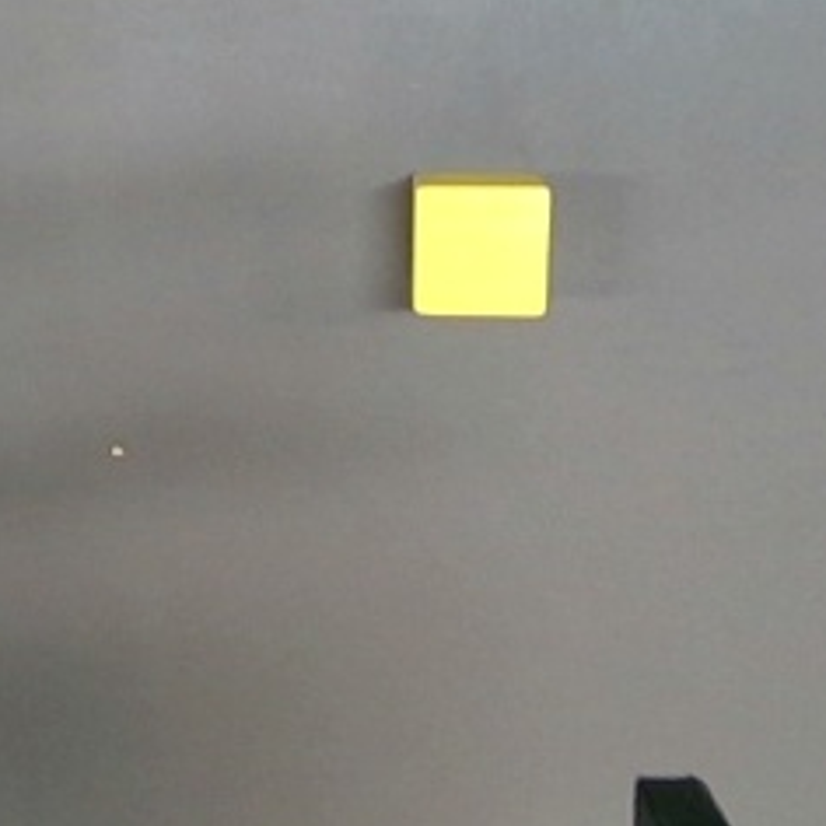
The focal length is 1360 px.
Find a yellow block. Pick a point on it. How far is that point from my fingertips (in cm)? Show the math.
Where the fingertips would meet: pixel (238, 806), depth: about 16.4 cm
Yellow block: pixel (477, 222), depth: about 51.3 cm
Forward = object depth - fingertip depth = 51.3 - 16.4 = 34.9 cm
Right of the fingertips: about 6.8 cm
Down from the fingertips: about -9.4 cm
Distance = sqrt(forward^2 + right^2 + down^2) = sqrt(34.9^2 + 6.8^2 + (-9.4)^2) = 36.8 cm
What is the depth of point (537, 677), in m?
0.593
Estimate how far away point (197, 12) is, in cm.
53.7
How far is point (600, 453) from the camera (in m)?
0.570
